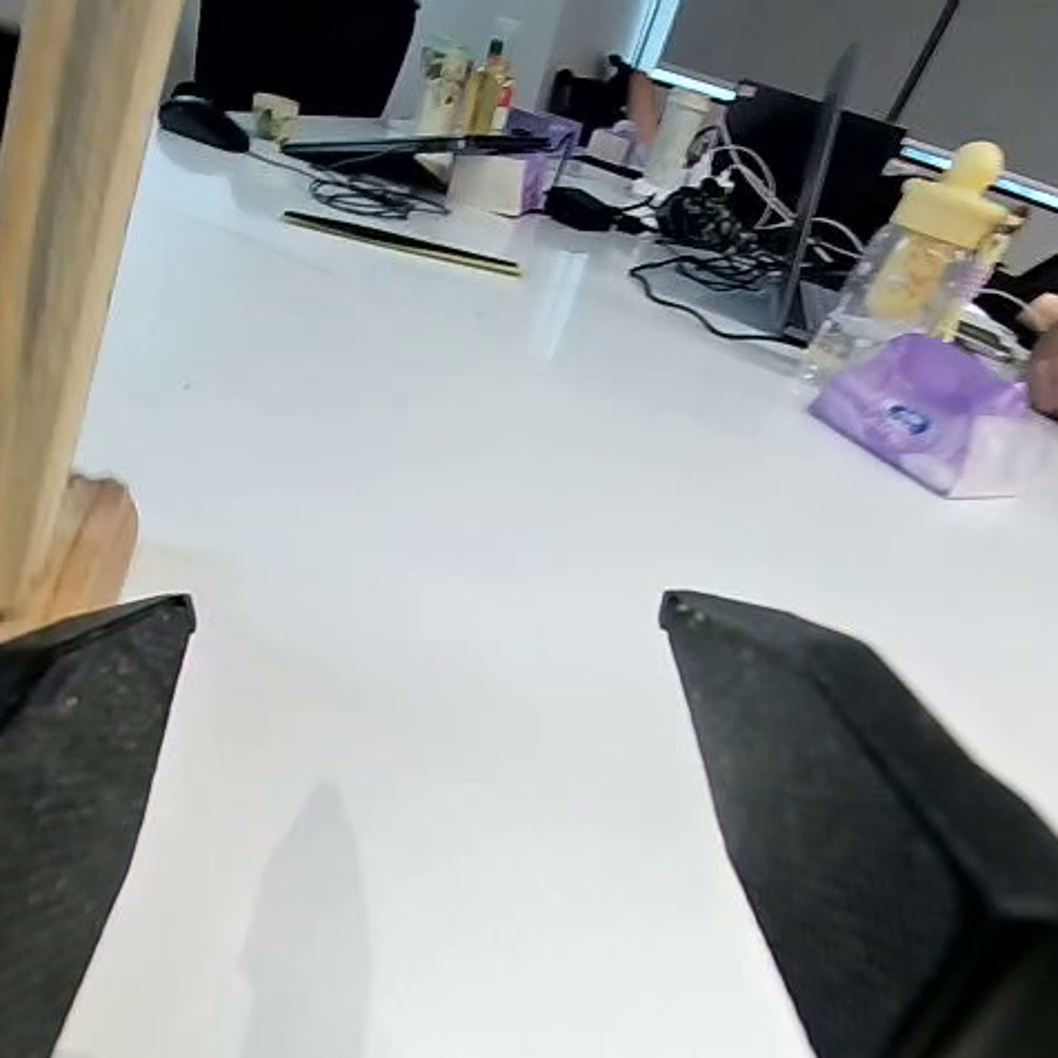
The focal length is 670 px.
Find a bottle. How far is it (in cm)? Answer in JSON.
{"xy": [907, 247], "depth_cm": 49.6}
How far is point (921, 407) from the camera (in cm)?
41.7
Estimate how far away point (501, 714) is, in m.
0.187
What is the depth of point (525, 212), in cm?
75.7
